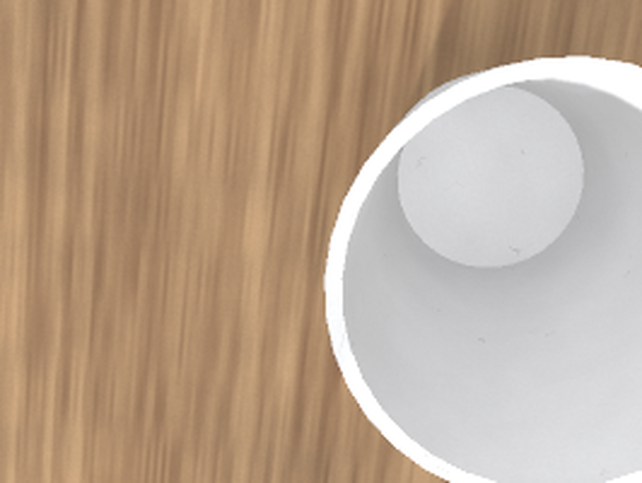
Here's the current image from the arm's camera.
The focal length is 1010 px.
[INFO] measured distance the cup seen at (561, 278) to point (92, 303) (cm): 13.3
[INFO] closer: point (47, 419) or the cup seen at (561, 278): cup seen at (561, 278)
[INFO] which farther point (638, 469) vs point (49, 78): point (49, 78)
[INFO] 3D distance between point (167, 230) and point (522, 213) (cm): 9.9
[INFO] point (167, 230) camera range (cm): 28.7
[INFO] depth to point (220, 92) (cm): 27.6
